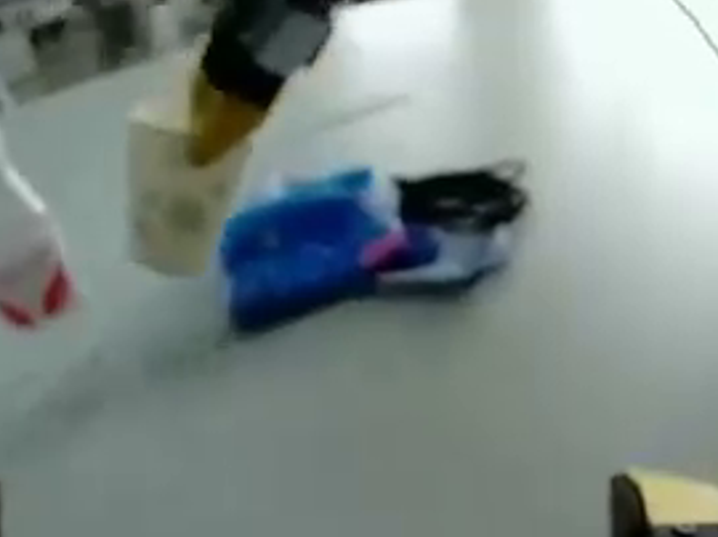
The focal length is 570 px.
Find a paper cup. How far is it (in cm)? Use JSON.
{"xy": [176, 200], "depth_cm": 29.4}
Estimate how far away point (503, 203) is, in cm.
41.4
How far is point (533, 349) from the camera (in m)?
0.315
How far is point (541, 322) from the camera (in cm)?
33.2
